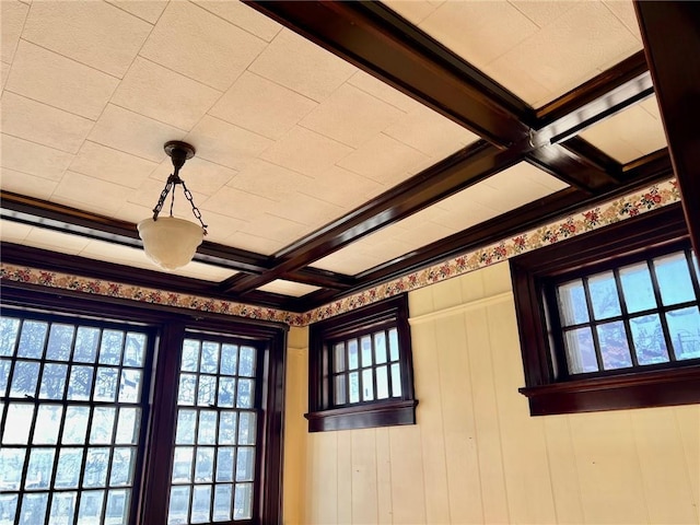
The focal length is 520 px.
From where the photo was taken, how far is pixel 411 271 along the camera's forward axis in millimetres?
3908

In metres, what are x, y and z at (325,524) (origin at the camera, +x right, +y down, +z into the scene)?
(-0.20, 2.10, 4.15)

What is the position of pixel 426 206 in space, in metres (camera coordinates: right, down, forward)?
(0.42, -0.31, 2.88)

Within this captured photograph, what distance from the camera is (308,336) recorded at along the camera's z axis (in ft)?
16.0

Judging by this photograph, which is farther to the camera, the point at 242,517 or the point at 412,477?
the point at 242,517

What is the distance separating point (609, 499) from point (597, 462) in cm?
18

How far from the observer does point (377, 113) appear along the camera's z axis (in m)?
2.22

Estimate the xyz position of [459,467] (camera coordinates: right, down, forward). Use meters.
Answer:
(0.70, 1.30, 3.28)

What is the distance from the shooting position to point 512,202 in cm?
310

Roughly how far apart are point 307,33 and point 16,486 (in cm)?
348

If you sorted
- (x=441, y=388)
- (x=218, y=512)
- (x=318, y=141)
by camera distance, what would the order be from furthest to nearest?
(x=218, y=512) > (x=441, y=388) > (x=318, y=141)

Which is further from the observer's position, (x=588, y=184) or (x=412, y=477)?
(x=412, y=477)

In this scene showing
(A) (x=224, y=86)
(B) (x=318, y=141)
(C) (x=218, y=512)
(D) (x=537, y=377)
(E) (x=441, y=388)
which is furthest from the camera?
(C) (x=218, y=512)

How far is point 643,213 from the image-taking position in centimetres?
272

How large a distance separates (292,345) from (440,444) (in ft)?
6.18

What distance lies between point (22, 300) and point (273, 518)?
258 cm

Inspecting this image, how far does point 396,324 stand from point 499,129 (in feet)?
6.96

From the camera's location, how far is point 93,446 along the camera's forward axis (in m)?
3.71

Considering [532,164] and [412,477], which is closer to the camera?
[532,164]

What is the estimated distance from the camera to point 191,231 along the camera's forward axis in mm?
2338

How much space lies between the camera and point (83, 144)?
7.89 feet

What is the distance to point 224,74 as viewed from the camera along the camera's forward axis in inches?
77.7

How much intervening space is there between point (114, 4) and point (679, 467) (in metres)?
2.96
